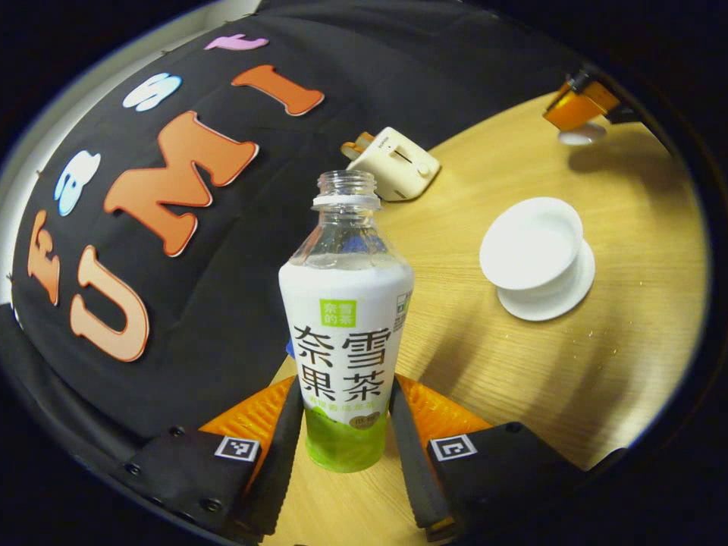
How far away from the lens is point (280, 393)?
0.119 m

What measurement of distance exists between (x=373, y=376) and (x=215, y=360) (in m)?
0.605

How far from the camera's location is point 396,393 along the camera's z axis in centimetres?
12.9

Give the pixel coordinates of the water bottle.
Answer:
(346, 318)

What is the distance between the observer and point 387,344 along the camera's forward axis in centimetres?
10.7

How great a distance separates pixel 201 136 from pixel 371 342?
2.586 feet

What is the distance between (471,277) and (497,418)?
200mm

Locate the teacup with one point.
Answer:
(531, 244)

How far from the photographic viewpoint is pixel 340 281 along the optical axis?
0.091 metres

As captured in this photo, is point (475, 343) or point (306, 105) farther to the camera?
point (306, 105)

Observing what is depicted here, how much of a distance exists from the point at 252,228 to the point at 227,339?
13.46 inches

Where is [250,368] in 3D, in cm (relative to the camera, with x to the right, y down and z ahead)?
(-30.7, 29.9, 56.5)

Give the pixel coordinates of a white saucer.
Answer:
(559,299)

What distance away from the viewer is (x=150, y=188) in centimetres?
42.9

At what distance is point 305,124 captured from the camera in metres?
0.639

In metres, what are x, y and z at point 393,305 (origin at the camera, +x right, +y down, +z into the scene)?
(0.013, 0.016, 0.101)

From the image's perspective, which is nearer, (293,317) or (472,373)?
(293,317)

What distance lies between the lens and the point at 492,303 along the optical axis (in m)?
0.240

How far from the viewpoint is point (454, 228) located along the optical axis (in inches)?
15.43

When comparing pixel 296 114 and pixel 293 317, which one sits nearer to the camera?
pixel 293 317
